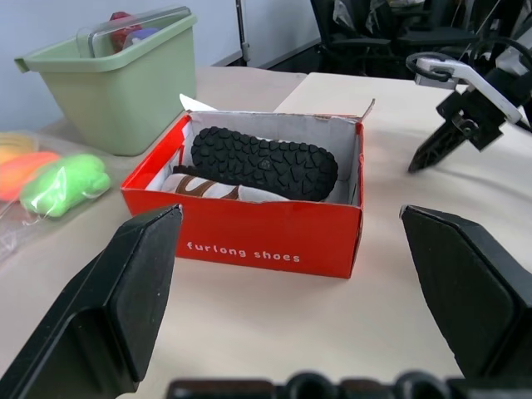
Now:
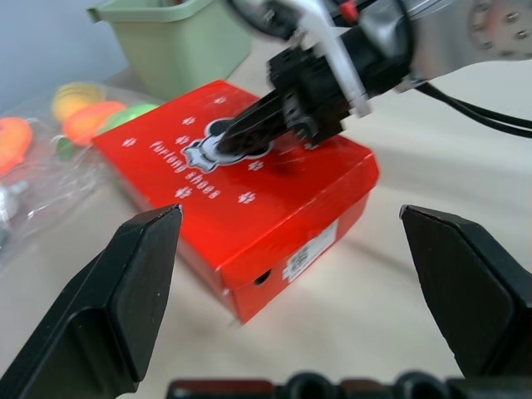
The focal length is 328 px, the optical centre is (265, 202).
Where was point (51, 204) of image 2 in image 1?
out of view
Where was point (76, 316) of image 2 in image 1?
on the gripper
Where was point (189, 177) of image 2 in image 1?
hidden
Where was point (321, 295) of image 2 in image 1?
[262, 352]
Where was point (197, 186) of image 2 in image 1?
hidden
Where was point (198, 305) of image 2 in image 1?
hidden
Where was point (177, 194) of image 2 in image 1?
hidden
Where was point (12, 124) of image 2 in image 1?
out of view
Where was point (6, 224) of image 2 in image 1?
out of view
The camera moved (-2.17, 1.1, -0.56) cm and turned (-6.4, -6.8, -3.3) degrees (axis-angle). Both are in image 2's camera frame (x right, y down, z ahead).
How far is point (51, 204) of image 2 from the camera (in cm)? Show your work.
In image 1: out of view, so can't triangulate
Depth by eye ≈ 35.3 cm
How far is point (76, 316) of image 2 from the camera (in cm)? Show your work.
In image 1: it moves with the camera, so can't triangulate
Depth by eye ≈ 5.7 cm
